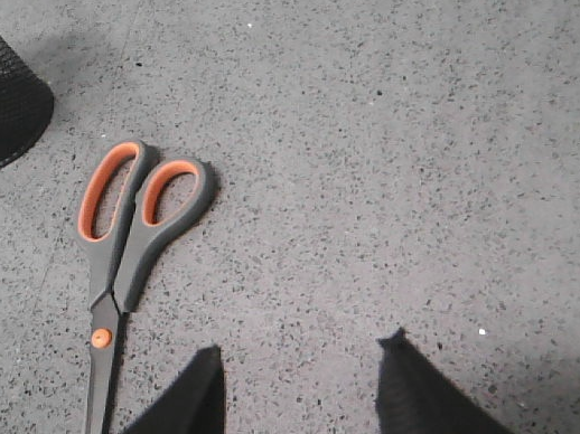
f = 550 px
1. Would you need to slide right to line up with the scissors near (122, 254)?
no
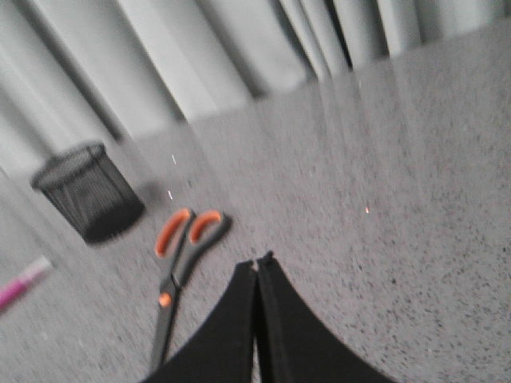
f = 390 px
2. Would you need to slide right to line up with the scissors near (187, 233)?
no
